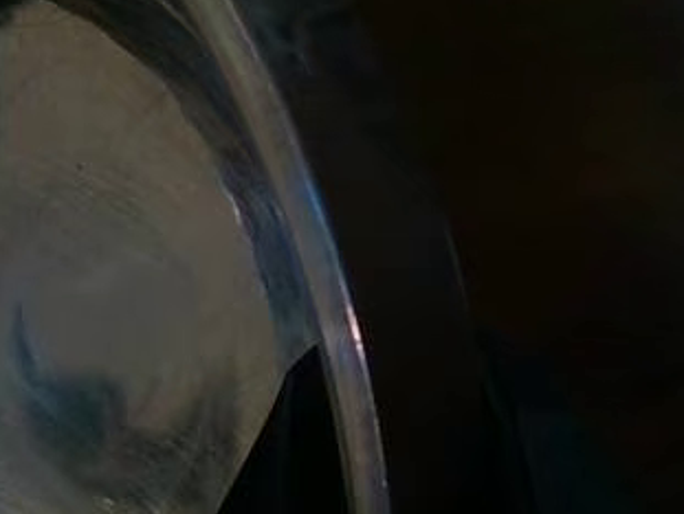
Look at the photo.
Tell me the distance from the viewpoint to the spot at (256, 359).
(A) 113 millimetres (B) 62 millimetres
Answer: A
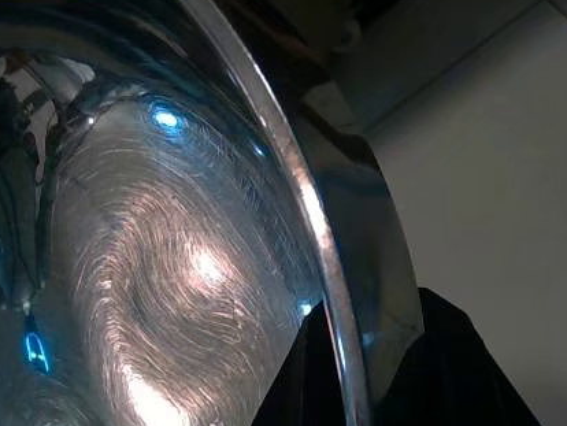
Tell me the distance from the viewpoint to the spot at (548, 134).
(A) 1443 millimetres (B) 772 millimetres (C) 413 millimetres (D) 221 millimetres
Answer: B
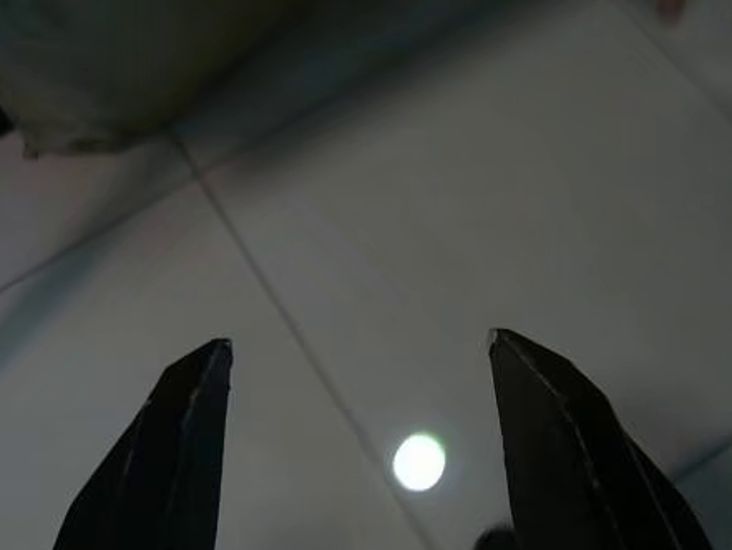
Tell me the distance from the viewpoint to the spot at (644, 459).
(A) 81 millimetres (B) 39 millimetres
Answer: A
